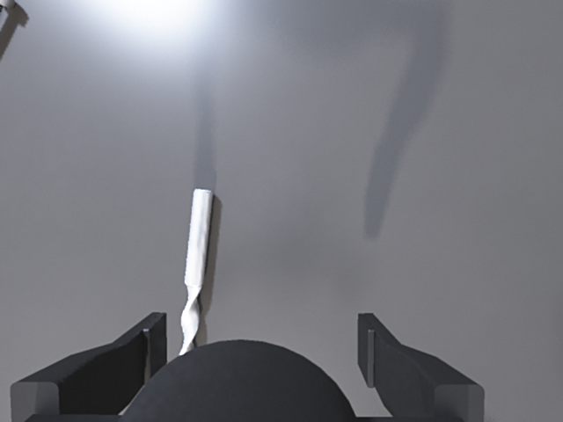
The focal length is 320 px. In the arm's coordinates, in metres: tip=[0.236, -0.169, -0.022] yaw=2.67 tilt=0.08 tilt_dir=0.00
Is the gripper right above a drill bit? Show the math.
Drill bit: pixel (195, 263)
Going straight down, the gripper lands at: (271, 306)
Offset right in the picture: about -0.037 m
Offset up in the picture: about 0.025 m
Picture right, in the arm's axes = (cos(yaw), sin(yaw)) = (cos(2.67), sin(2.67)) = (-0.891, 0.454)
Picture up, in the arm's axes = (-sin(yaw), cos(yaw)) = (-0.454, -0.891)
Move = offset right * picture right + offset up * picture up = -0.037 * (-0.891, 0.454) + 0.025 * (-0.454, -0.891) = (0.022, -0.039) m
Target = tip + move = (0.236, -0.169) + (0.022, -0.039) = (0.258, -0.208) m
Length of the move = sqrt(0.022^2 + (-0.039)^2) = 0.045 m
Lined up (within 0.02 m)? 0.045 >= 0.02, so no
